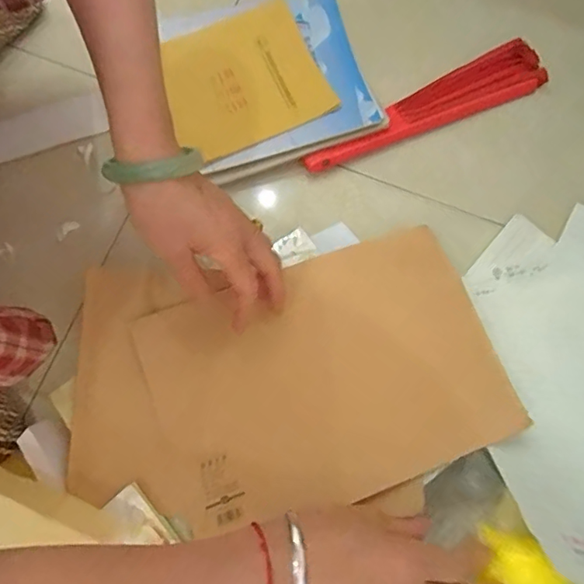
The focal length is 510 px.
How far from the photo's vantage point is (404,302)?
0.447 metres

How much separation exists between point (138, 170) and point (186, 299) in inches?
5.58

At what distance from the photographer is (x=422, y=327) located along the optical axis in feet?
1.441

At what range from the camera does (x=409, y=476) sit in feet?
1.328

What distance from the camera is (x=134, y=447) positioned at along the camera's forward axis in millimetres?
415

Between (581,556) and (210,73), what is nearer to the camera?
(581,556)

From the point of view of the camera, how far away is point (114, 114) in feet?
1.065

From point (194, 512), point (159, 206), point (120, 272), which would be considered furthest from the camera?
point (120, 272)

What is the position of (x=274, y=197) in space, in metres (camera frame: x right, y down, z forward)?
(-0.018, -0.098, 0.532)

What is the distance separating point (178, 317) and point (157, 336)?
0.93 inches

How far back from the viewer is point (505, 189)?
535mm

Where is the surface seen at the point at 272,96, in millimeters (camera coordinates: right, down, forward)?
(-20, -202, 532)

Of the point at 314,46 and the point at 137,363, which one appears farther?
the point at 314,46

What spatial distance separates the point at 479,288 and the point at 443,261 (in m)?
0.074

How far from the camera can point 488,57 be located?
556 mm

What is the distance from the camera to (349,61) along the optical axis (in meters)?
0.549

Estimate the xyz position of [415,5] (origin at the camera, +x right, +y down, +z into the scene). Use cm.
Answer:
(15.3, -35.5, 63.2)

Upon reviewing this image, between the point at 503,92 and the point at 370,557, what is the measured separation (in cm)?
47.2

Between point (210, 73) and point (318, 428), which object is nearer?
point (318, 428)

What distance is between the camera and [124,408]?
42.3 cm

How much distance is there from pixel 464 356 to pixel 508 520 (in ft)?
0.421

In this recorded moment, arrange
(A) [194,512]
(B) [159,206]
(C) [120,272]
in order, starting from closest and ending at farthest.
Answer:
(B) [159,206]
(A) [194,512]
(C) [120,272]
